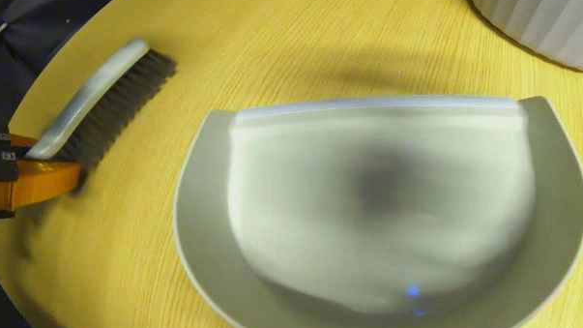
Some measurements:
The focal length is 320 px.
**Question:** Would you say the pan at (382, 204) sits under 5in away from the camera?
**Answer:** No

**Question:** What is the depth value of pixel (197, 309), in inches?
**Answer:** Roughly 6.6in

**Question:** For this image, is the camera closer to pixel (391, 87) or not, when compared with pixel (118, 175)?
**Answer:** Yes

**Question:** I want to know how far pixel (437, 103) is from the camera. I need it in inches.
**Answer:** Roughly 6.1in

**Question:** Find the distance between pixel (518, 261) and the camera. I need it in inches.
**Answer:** Roughly 4.5in

